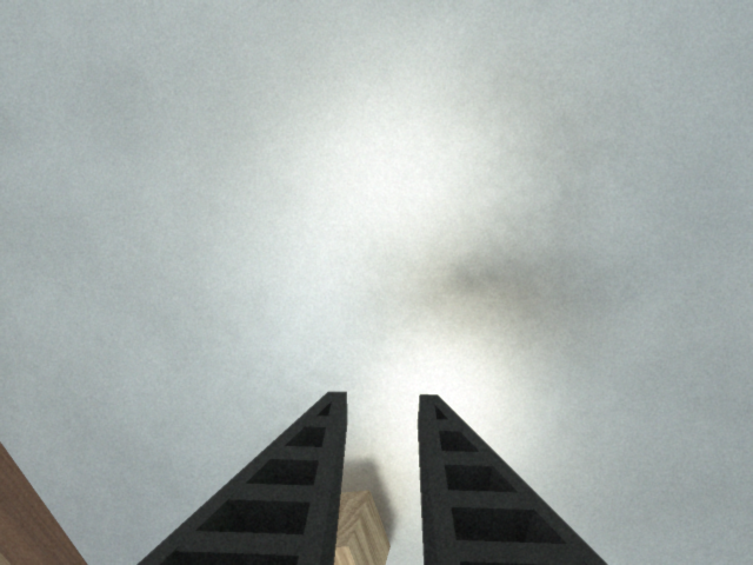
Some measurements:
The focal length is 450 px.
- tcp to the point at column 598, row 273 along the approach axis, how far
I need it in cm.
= 3.4
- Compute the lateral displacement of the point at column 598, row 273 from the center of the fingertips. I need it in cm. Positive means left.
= -6.4
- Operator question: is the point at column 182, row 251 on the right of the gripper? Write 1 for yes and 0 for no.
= 0
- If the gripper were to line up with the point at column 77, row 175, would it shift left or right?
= left
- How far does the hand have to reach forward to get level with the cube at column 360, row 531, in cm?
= 1.3
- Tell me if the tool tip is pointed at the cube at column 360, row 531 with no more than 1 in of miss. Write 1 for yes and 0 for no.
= 0
